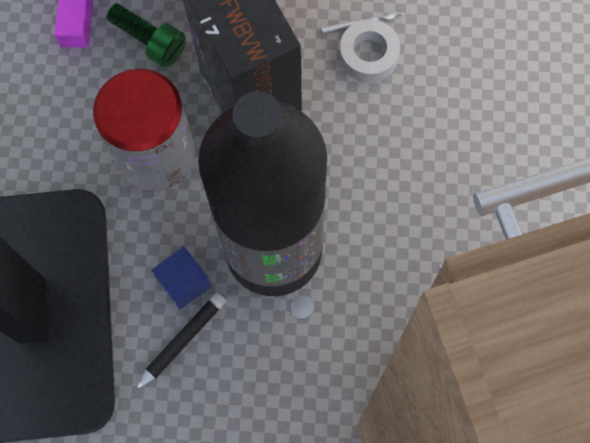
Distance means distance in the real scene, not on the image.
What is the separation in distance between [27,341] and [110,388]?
83 mm

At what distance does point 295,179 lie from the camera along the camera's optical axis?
0.656 meters

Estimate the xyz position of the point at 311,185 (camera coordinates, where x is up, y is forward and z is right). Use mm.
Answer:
(24, 670, 11)

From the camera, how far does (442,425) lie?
1.354ft

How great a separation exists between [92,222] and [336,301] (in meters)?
0.231

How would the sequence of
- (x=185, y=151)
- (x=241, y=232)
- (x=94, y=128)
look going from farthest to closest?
(x=94, y=128) → (x=185, y=151) → (x=241, y=232)

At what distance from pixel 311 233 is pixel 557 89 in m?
0.333

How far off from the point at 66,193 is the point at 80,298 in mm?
99

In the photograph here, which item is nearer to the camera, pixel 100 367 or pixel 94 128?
pixel 100 367

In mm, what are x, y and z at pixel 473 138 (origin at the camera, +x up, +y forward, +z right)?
(77, 935, 166)

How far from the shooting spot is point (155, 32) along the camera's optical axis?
3.047 feet

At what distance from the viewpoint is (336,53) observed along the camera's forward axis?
0.962m

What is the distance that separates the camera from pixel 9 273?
2.540 ft

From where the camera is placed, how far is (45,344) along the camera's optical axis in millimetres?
874

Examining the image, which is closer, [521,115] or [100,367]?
[100,367]

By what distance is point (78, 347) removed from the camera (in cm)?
87.3

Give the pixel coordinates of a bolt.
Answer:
(156,39)

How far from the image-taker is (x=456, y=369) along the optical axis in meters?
0.355
